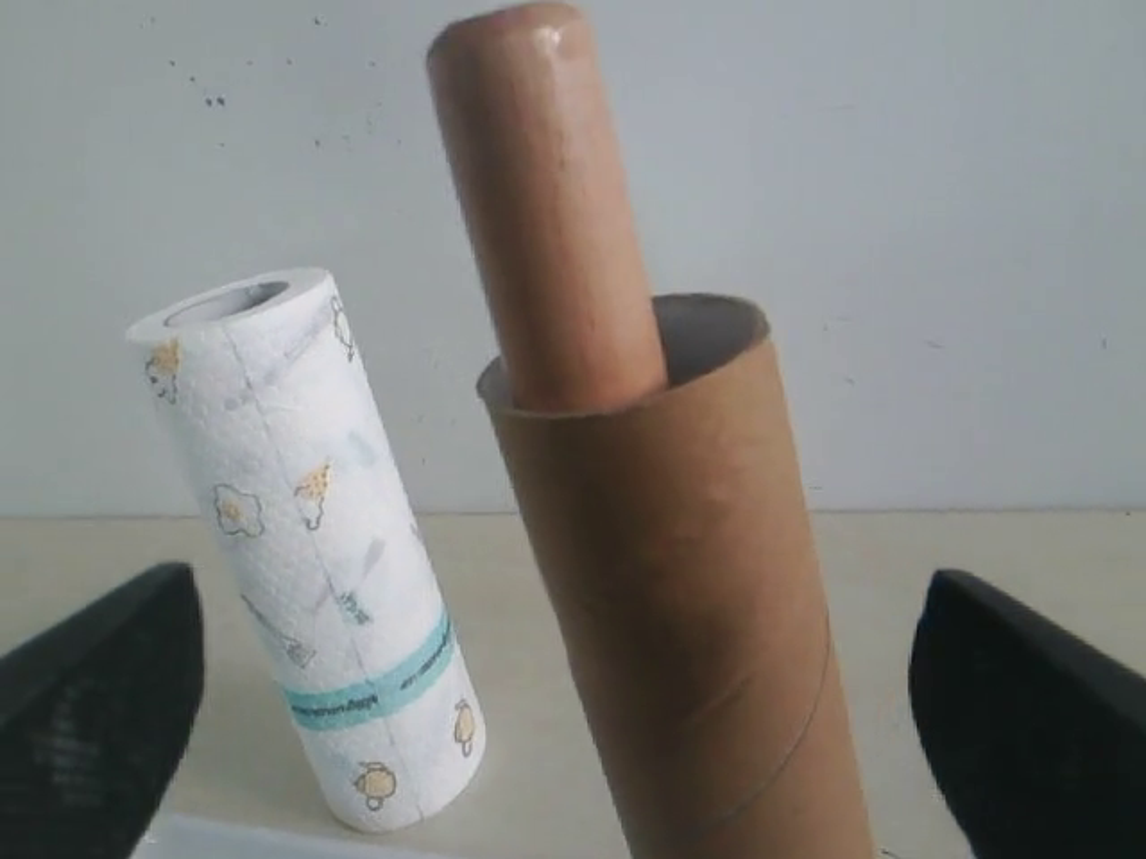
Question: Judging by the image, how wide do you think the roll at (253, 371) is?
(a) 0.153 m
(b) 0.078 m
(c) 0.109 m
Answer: b

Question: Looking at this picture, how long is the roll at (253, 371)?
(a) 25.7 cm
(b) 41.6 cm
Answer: a

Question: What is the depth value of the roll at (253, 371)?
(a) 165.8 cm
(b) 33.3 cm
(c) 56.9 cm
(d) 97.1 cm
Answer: b

